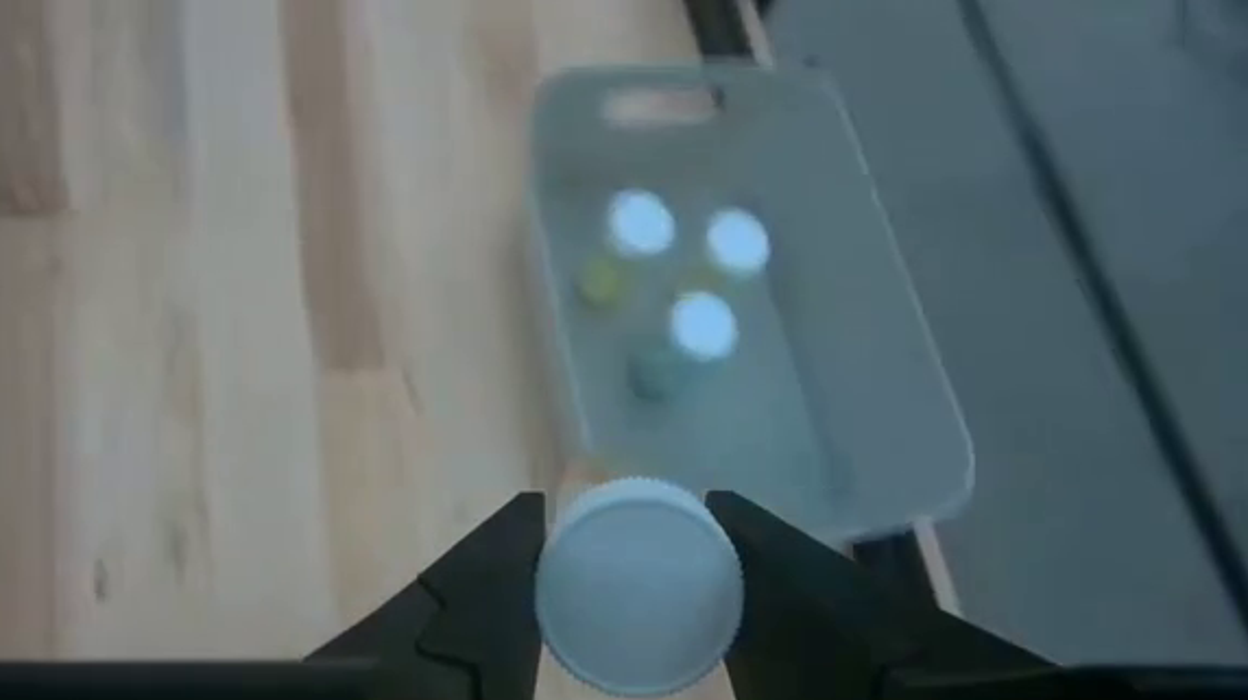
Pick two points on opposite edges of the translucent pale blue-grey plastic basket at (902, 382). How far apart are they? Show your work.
Actual span: about 15.0 cm
Opposite edges: (548, 346), (901, 257)
Apparent span = sqrt((901 - 548)^2 + (346 - 257)^2) = 364 px
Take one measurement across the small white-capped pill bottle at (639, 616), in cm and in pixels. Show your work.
Actual span: about 2.7 cm
Opposite edges: (639, 478), (639, 696)
Apparent span = 696 - 478 = 218 px
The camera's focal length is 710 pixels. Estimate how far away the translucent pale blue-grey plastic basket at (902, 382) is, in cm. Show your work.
Distance from the camera = focal length * actual span / apparent span = 710 * 15.0 / 364 = 29.3 cm
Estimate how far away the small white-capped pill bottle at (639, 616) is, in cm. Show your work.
Distance from the camera = focal length * actual span / apparent span = 710 * 2.7 / 218 = 8.8 cm
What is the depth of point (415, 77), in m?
0.362
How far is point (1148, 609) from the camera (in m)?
1.160
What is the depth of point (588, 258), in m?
0.342
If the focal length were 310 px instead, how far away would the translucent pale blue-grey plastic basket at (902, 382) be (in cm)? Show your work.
Distance from the camera = focal length * actual span / apparent span = 310 * 15.0 / 364 = 12.8 cm
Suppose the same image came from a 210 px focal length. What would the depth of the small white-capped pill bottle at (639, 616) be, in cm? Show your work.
Distance from the camera = focal length * actual span / apparent span = 210 * 2.7 / 218 = 2.6 cm
